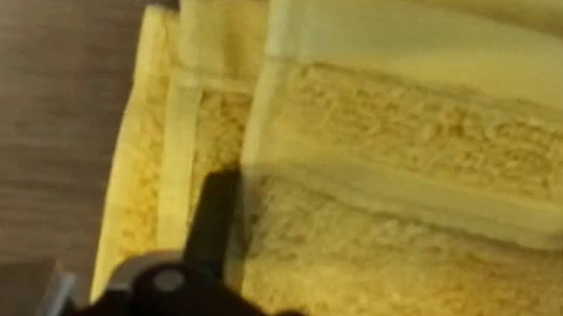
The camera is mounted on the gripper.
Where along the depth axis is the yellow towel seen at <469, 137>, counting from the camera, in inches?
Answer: 5.7 in.
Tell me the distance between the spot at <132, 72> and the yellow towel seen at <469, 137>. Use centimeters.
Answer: 7.3 cm.
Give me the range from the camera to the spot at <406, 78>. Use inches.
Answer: 5.6 in.
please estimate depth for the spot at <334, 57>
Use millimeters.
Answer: 142 mm.
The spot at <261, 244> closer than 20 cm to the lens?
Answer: Yes.
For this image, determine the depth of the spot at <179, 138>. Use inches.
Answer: 6.0 in.
